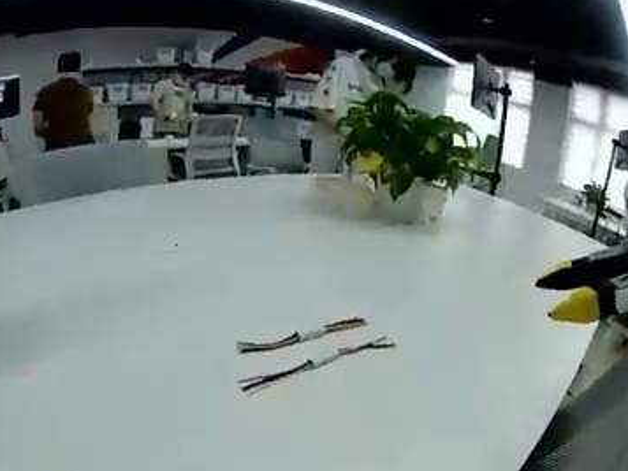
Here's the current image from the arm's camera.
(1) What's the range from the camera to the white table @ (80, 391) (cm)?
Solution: Approximately 26.2 cm.
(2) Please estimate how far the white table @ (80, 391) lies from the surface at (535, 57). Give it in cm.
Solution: roughly 561.3 cm
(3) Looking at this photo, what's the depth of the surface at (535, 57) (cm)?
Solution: Around 397.7 cm.
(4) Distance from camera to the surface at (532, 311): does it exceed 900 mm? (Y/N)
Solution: N
